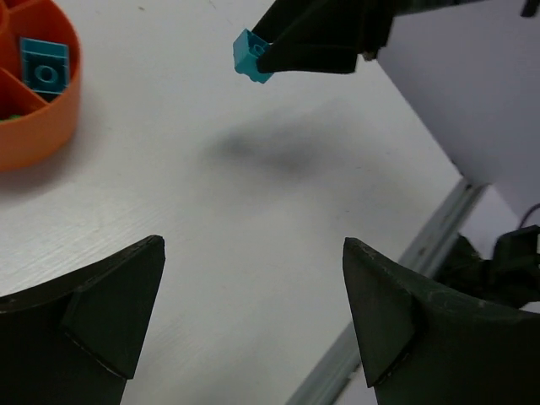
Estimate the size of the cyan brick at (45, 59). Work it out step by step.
Actual size ≈ 4.2 cm
Edge pixels: (45, 40), (45, 93)
Size in pixels = 93 - 40 = 53 px
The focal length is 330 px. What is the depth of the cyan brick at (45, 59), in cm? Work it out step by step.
Distance from the camera = focal length · actual size / size in pixels = 330 · 4.2 / 53 = 26.2 cm
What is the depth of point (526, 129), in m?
0.581
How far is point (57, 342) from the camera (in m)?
0.074
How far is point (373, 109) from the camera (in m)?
0.583
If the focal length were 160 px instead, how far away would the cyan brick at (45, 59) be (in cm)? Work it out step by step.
Distance from the camera = focal length · actual size / size in pixels = 160 · 4.2 / 53 = 12.7 cm
